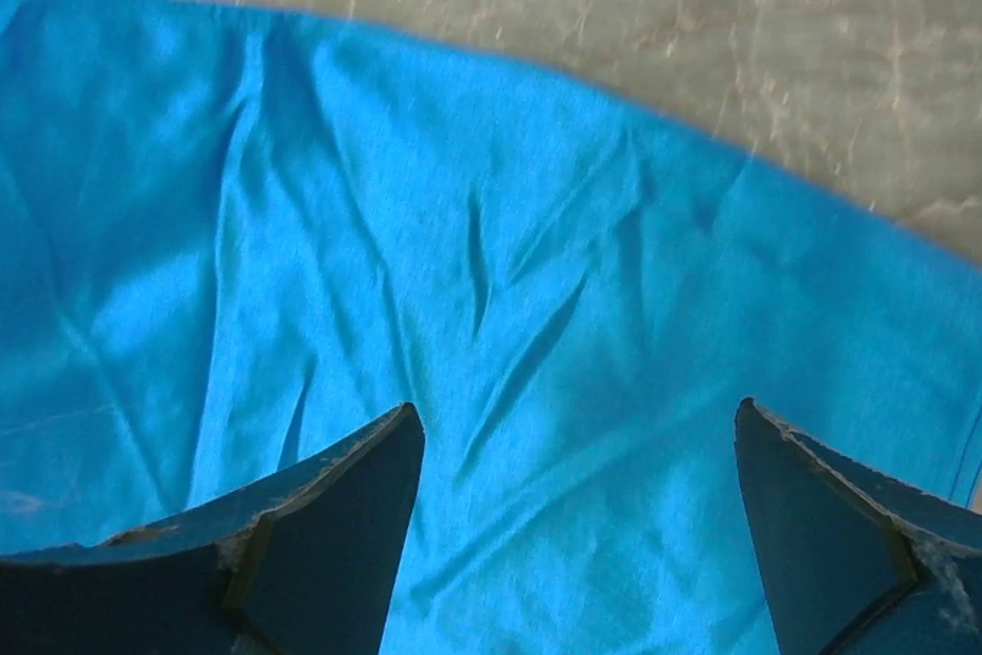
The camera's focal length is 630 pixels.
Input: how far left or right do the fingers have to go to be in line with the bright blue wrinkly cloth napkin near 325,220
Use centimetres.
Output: Left 8.6 cm.
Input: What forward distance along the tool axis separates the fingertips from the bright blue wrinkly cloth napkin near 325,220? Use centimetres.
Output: 8.5 cm.
